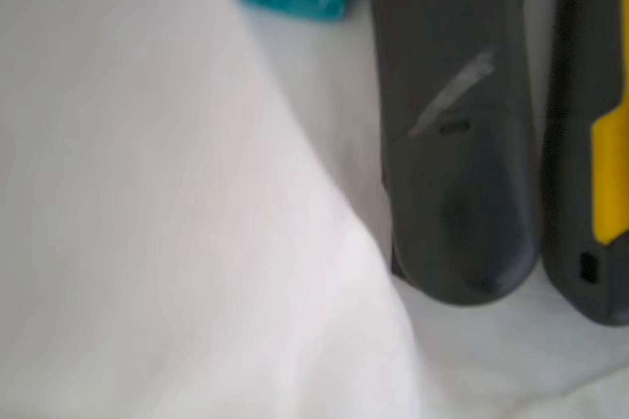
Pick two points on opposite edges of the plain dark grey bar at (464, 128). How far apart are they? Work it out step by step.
True size ≈ 3.3 cm
Opposite edges: (381, 135), (532, 124)
Size in the image = √((532 - 381)² + (135 - 124)²) = 151 px
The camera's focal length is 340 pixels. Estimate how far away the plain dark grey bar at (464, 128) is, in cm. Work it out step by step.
Depth = focal length × true size / size in the image = 340 × 3.3 / 151 = 7.4 cm
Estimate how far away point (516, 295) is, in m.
0.091
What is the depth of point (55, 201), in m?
0.115
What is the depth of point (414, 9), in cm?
7.8
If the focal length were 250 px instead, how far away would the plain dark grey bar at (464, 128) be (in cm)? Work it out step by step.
Depth = focal length × true size / size in the image = 250 × 3.3 / 151 = 5.5 cm
